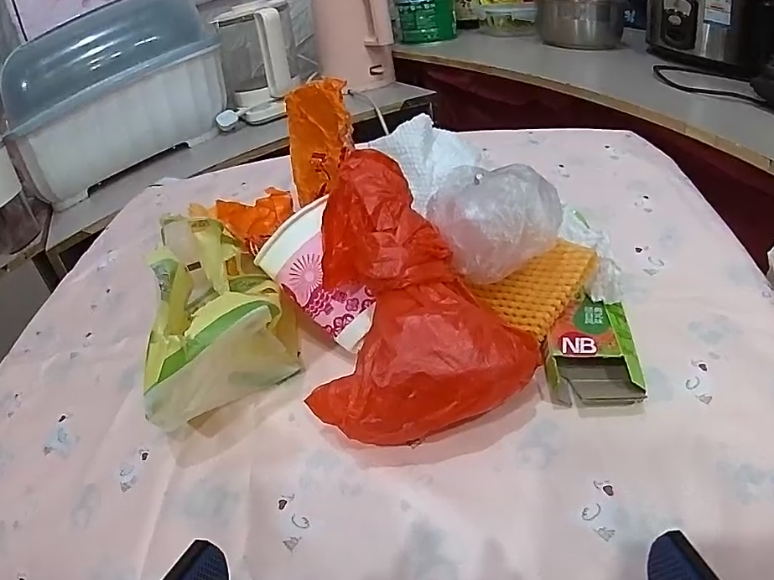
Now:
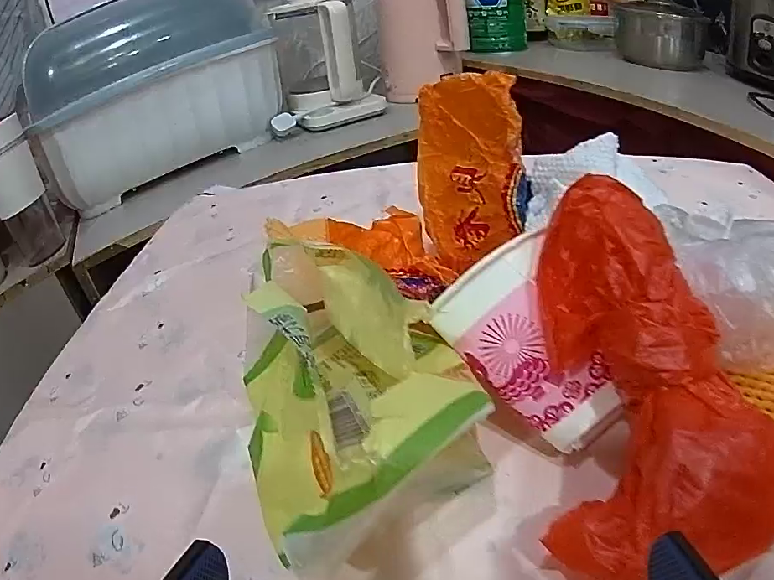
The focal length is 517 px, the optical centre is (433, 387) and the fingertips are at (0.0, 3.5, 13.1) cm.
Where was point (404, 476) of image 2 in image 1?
[203, 350]
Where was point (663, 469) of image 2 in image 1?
[373, 345]
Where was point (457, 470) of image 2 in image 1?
[275, 366]
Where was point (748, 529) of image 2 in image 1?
[447, 392]
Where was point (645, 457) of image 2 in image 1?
[367, 339]
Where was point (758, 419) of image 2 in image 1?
[468, 312]
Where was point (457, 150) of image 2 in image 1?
[314, 140]
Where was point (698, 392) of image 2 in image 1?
[416, 293]
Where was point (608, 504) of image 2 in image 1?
[348, 377]
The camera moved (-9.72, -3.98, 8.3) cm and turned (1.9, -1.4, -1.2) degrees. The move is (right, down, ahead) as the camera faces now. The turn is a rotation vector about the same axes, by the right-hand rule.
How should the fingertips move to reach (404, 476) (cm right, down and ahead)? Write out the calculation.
Match in image 1: (203, 350)
Lens distortion: too large to triangulate
Estimated depth ≈ 15.4 cm
Right of the camera = (x - centre x) × depth / focal length = (404 - 433) × 15.4 / 517 = -0.9 cm
Down from the camera = (y - centre y) × depth / focal length = (476 - 387) × 15.4 / 517 = 2.7 cm
From the fingertips = (right, down, depth) - fingertips = (-0.9, 2.7, 15.4) - (0.0, 3.5, 13.1) = (-0.9, -0.8, 2.3) cm
Would closing now pinch that exact spot? no
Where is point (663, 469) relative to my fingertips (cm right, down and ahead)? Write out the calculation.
Match in image 1: (373, 345)
Lens distortion: too large to triangulate
Estimated depth ≈ 15.6 cm
Right of the camera ≈ 7.5 cm
Down from the camera ≈ 2.7 cm
From the fingertips = (right, down, depth) - fingertips = (7.5, 2.7, 15.6) - (0.0, 3.5, 13.1) = (7.5, -0.8, 2.5) cm
Would closing now pinch that exact spot? no
